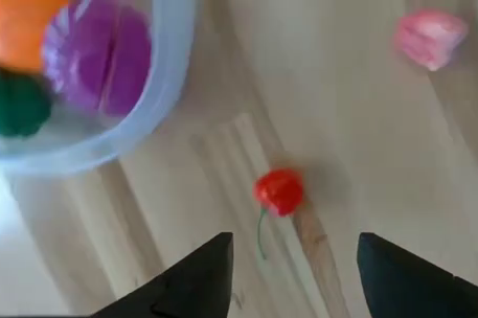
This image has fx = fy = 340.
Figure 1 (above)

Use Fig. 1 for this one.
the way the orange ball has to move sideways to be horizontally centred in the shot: right.
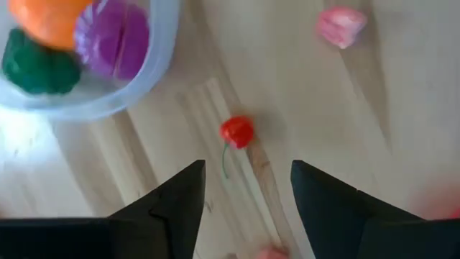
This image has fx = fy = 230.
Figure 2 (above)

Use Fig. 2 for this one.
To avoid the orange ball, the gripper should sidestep right.
